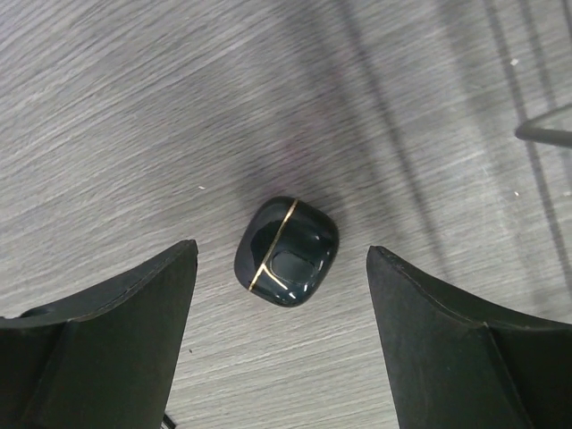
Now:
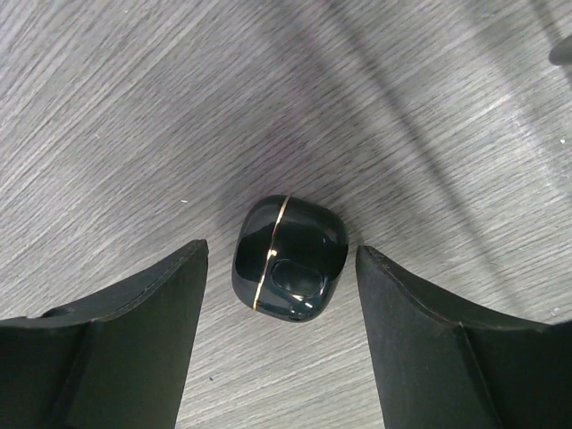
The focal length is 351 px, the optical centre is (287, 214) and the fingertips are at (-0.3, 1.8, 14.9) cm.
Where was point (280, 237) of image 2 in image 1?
[286, 232]
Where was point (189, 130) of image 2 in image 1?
[220, 127]
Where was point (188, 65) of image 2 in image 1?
[231, 74]
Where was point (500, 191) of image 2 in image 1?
[464, 224]
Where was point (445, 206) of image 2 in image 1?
[421, 229]
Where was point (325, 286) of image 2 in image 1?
[315, 279]
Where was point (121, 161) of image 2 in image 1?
[151, 142]
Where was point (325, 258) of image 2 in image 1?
[320, 256]
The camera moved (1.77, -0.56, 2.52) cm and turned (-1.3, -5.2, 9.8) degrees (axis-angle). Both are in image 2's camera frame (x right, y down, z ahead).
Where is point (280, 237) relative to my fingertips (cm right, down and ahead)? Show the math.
Same point in image 1: (286, 232)
Lens distortion: small
Corrected for the turn = (286, 232) rotated by (1.3, 5.2, -9.8) degrees = (320, 221)
Parallax in x = 320 - 280 = 40 px
Pixels from centre = 320 - 287 = 33 px
Depth = (focal length · move right - pixels from centre · move ahead) / parallax = (351 · 1.77 - 33 · 2.52) / 40 = (621.27 - 83.16) / 40 = 538.11 / 40 = 13.5 cm
Right of the camera = (x - centre x) · depth / focal length = (280 - 287) · 13.5 / 351 = -0.3 cm
Down from the camera = (y - centre y) · depth / focal length = (237 - 214) · 13.5 / 351 = 0.9 cm
Offset = (right, down, depth) - fingertips = (-0.3, 0.9, 13.5) - (-0.3, 1.8, 14.9) = (0.0, -0.9, -1.4) cm
Would closing now pinch that exact spot? maybe
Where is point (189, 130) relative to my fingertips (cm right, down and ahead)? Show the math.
Same point in image 1: (220, 127)
Lens distortion: small
Corrected for the turn = (220, 127) rotated by (1.3, 5.2, -9.8) degrees = (238, 130)
Parallax in x = 238 - 189 = 49 px
Pixels from centre = 238 - 287 = -49 px
Depth = (focal length · move right - pixels from centre · move ahead) / parallax = (351 · 1.77 - (-49) · 2.52) / 49 = (621.27 - (-123.48)) / 49 = 744.75 / 49 = 15.2 cm
Right of the camera = (x - centre x) · depth / focal length = (189 - 287) · 15.2 / 351 = -4.2 cm
Down from the camera = (y - centre y) · depth / focal length = (130 - 214) · 15.2 / 351 = -3.6 cm
Offset = (right, down, depth) - fingertips = (-4.2, -3.6, 15.2) - (-0.3, 1.8, 14.9) = (-3.9, -5.4, 0.3) cm
Would closing now pinch that exact spot? no
